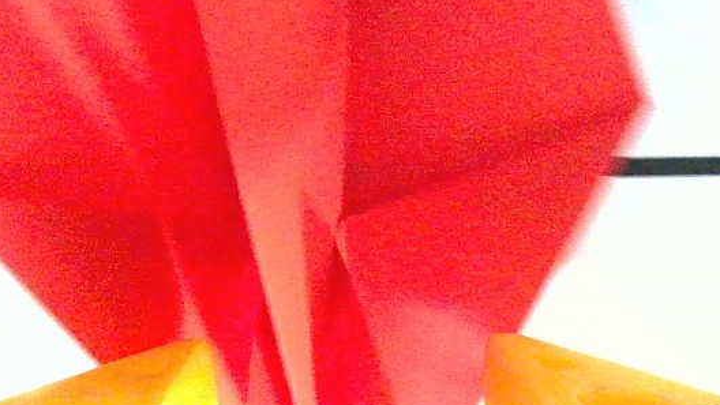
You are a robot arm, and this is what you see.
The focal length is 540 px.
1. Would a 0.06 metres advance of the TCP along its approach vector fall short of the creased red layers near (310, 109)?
no
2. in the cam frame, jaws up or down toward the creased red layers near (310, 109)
up
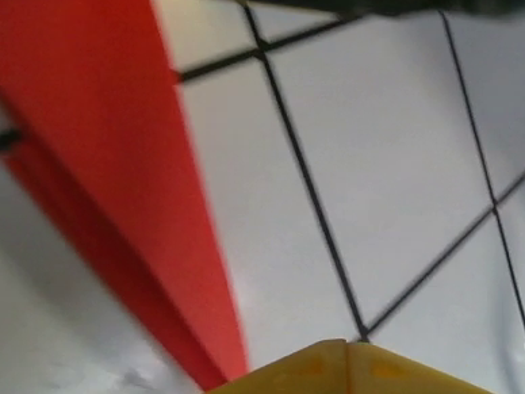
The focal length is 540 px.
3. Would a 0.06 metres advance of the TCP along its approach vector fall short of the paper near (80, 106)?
no
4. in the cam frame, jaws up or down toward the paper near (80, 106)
up
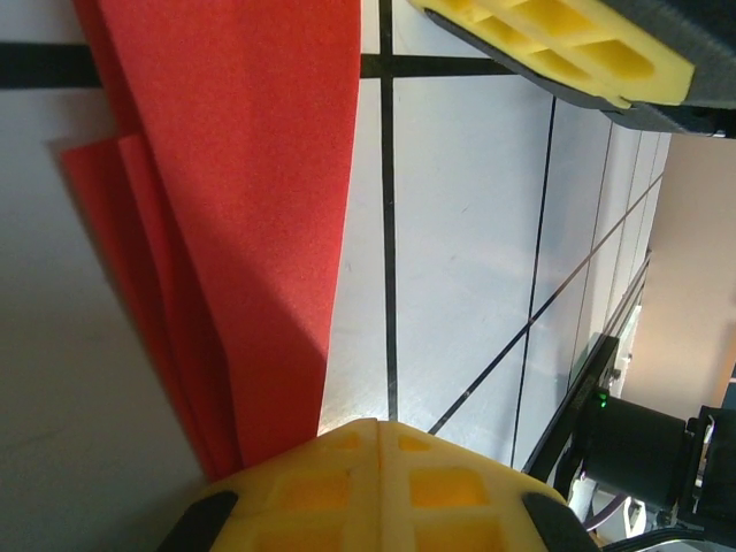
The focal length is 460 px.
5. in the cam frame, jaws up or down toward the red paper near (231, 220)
up
